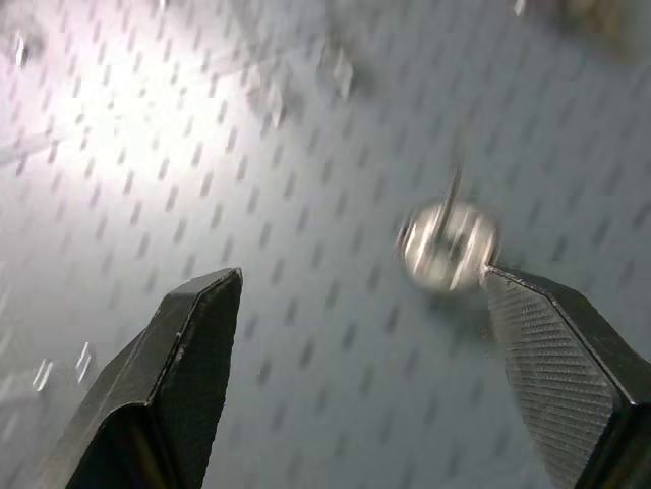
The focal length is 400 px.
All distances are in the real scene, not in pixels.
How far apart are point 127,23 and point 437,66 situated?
272 mm

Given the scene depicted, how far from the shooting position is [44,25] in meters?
0.367

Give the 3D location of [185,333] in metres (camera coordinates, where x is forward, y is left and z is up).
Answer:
(0.070, 0.024, -0.015)

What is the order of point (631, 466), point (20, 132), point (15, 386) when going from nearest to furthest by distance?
point (631, 466), point (15, 386), point (20, 132)

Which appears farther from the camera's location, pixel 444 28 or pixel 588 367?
pixel 444 28

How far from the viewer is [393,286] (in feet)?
0.715

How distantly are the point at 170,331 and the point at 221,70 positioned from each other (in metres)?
0.282

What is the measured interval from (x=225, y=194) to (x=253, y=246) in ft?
0.144

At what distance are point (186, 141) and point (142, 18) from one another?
0.150m

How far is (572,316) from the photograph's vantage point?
7.2 centimetres

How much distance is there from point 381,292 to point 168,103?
0.218m

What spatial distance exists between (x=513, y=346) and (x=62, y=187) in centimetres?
32.0

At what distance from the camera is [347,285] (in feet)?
0.735

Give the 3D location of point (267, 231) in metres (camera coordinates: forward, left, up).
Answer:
(0.249, 0.036, 0.010)

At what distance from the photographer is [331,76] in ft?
0.921

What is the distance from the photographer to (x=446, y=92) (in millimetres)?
259

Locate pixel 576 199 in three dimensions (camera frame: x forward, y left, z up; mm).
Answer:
(220, -139, 27)

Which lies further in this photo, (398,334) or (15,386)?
(15,386)

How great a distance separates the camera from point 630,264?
20.4cm

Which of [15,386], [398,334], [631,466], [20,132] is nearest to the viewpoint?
[631,466]

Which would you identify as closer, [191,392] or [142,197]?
[191,392]

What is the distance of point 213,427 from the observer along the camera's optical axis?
3.07 inches

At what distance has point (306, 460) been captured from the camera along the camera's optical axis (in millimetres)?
196
